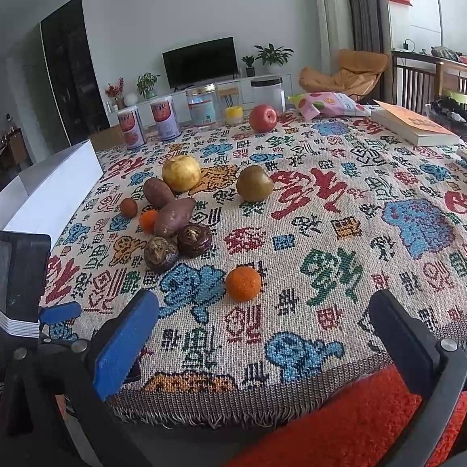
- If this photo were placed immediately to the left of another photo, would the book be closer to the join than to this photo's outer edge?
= yes
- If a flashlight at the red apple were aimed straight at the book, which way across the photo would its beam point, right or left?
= right
